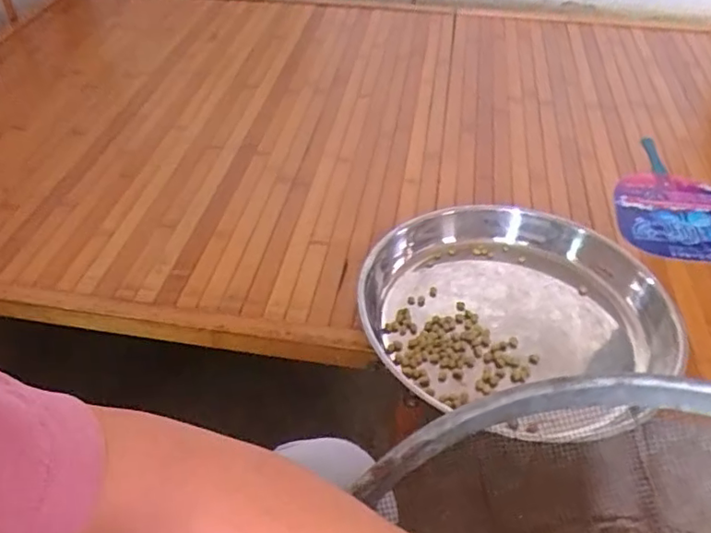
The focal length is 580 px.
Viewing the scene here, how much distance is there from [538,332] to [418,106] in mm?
564

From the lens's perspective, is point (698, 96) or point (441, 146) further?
point (698, 96)

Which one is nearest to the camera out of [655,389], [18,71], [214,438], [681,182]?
[214,438]

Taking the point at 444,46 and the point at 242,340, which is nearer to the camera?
the point at 242,340

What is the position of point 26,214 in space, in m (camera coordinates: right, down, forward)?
(-0.441, -0.070, 0.763)

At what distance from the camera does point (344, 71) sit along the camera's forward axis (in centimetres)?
113.7

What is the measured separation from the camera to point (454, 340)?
2.093ft

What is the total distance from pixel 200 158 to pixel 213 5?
1.916ft

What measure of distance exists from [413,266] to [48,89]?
2.350 ft

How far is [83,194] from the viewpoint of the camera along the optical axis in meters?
0.819

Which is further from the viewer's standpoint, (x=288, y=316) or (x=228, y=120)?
(x=228, y=120)

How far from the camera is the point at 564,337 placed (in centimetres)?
65.3

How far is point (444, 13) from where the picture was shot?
4.455ft

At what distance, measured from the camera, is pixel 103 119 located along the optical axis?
968 mm

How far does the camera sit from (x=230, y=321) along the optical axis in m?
0.647

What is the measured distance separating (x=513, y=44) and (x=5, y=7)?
1.016 m

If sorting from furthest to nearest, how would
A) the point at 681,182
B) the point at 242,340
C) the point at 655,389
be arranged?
the point at 681,182, the point at 242,340, the point at 655,389

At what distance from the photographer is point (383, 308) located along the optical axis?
2.189 feet

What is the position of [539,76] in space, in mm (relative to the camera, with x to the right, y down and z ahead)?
(351, -363, 1128)

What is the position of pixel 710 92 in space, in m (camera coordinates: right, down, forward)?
(0.650, -0.319, 1.091)

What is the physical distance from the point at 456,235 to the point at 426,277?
0.072 meters

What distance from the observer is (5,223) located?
747 millimetres

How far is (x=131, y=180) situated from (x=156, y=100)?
25.3cm
